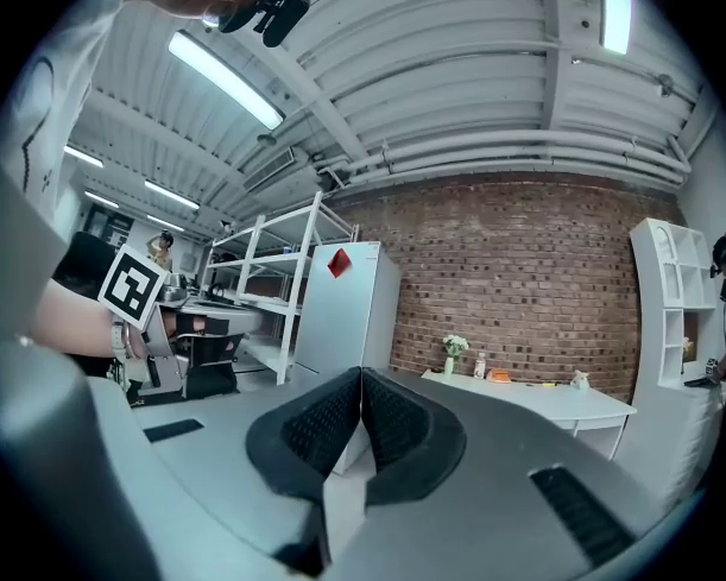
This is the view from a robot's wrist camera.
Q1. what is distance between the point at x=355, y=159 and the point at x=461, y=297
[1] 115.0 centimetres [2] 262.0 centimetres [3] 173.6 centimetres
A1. 3

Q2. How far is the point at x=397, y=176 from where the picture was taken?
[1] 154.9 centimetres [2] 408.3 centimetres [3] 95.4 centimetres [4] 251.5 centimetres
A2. 1

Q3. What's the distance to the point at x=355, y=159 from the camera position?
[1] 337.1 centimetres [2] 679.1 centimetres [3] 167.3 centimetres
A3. 3

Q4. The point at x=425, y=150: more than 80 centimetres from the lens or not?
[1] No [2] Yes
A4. 2

